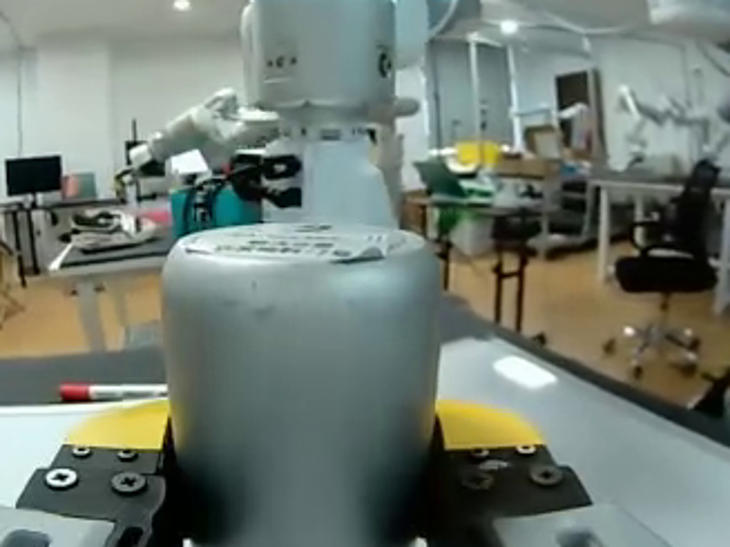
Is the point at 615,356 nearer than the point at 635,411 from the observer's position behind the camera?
No

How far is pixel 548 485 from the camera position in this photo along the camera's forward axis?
7.3cm

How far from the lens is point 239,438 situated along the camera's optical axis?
0.072m

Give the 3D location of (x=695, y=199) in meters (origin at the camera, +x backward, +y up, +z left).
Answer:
(-1.832, 0.275, -1.583)

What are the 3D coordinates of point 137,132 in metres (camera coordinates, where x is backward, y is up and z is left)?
(-4.266, 1.395, 2.317)

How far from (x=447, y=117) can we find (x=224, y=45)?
99.38 inches

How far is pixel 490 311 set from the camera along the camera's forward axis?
2763 mm

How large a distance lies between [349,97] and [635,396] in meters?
0.376

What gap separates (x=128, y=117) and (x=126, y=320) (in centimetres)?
288.2

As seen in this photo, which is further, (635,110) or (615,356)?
(635,110)

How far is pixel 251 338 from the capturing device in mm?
69

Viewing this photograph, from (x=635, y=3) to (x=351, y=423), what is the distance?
17.427 ft

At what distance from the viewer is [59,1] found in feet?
9.303

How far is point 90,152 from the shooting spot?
13.412ft

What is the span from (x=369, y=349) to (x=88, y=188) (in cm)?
487.4

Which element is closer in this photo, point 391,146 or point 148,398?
point 148,398

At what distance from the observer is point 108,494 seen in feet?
0.214

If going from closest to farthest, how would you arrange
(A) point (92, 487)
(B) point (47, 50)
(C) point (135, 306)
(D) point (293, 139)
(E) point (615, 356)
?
(A) point (92, 487) < (D) point (293, 139) < (E) point (615, 356) < (C) point (135, 306) < (B) point (47, 50)

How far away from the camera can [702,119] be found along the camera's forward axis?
260.8 centimetres

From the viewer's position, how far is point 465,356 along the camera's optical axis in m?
0.526

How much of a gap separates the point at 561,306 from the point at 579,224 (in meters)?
1.721

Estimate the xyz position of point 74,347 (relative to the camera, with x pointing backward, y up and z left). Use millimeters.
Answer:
(-2404, -497, 1687)

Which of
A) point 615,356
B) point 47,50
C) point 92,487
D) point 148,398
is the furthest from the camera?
point 47,50
